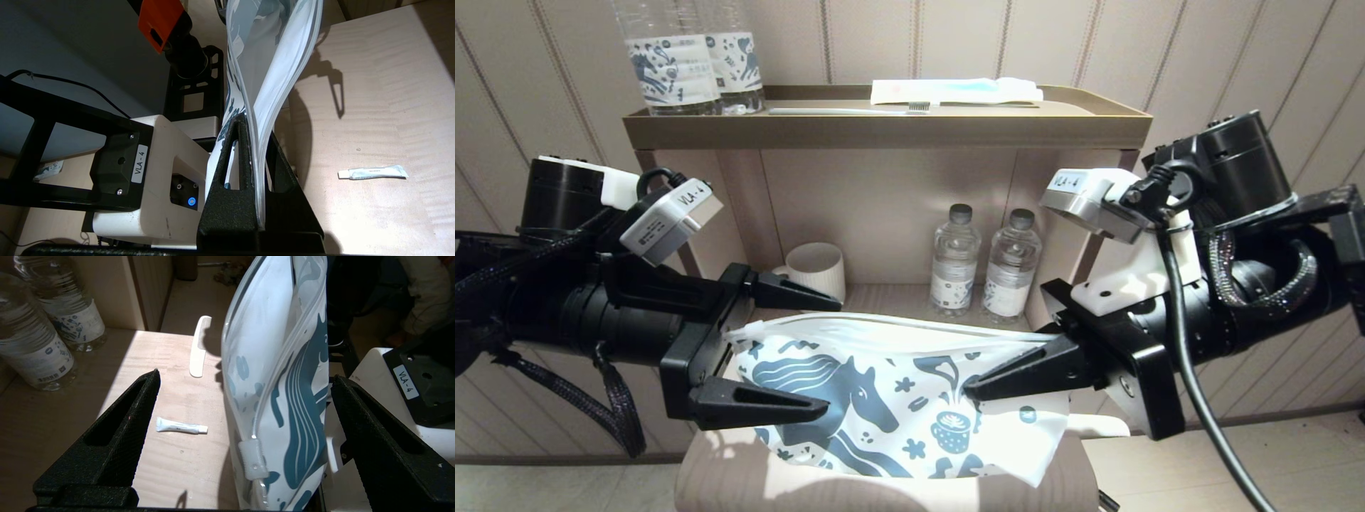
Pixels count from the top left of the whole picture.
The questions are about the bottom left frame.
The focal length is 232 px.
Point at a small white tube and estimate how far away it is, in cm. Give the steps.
Location: (182, 427)
Edge pixels: (156, 424), (206, 433)
Size in the image = √((206 − 156)² + (433 − 424)²) = 51 px
True size ≈ 7.1 cm
Distance = focal length × true size ÷ size in the image = 232 × 7.1 ÷ 51 = 32.3 cm
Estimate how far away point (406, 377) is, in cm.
23.2
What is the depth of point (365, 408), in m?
0.095
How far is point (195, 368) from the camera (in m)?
0.400
